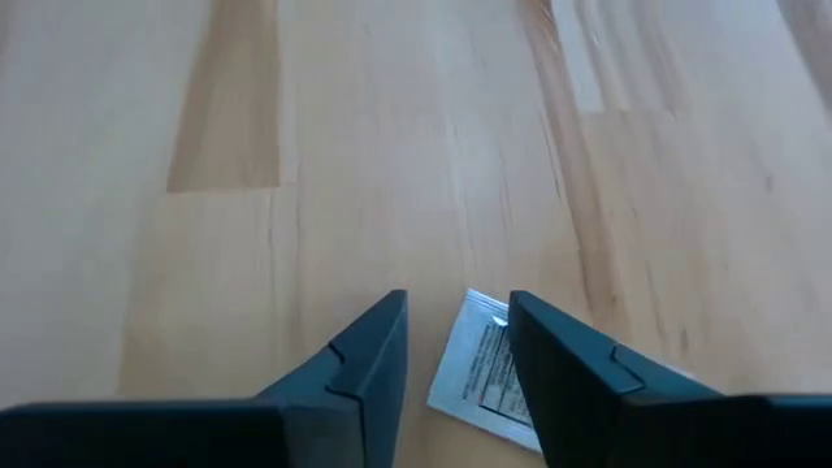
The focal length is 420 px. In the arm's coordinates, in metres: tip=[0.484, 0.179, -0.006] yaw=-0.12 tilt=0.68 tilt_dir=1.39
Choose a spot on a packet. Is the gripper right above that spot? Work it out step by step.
Packet: at (484, 371)
Spot straight below the gripper: (460, 306)
Error right in the picture ≈ 0.006 m
Error up in the picture ≈ -0.016 m
Picture right, in the arm's axes = (cos(yaw), sin(yaw)) = (cos(-0.12), sin(-0.12)) = (0.993, -0.120)
Picture up, in the arm's axes = (-sin(yaw), cos(yaw)) = (0.120, 0.993)
Move = error right × picture right + error up × picture up = 0.006 × (0.993, -0.120) + (-0.016) × (0.120, 0.993) = (0.004, -0.017) m
Target = tip + move = (0.484, 0.179) + (0.004, -0.017) = (0.488, 0.162) m
Length of the move = √(0.004² + (-0.017)²) = 0.017 m
Lined up (within 0.02 m)? 0.017 < 0.02, so yes
